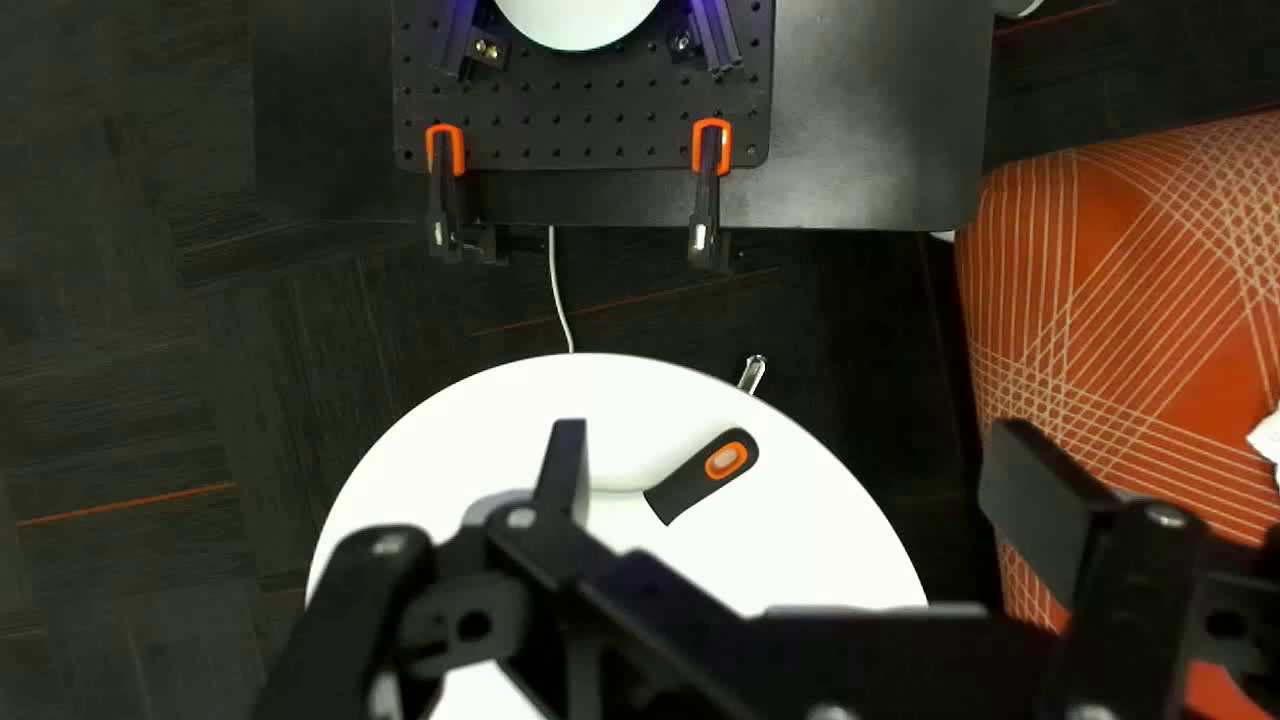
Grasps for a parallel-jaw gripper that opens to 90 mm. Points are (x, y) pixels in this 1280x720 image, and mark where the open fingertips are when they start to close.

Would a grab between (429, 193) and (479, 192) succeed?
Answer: Yes

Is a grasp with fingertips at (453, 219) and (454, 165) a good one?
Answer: No

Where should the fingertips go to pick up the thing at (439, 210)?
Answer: [[421, 200], [487, 189]]

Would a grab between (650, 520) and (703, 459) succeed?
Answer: No

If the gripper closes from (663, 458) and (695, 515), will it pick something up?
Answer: Yes

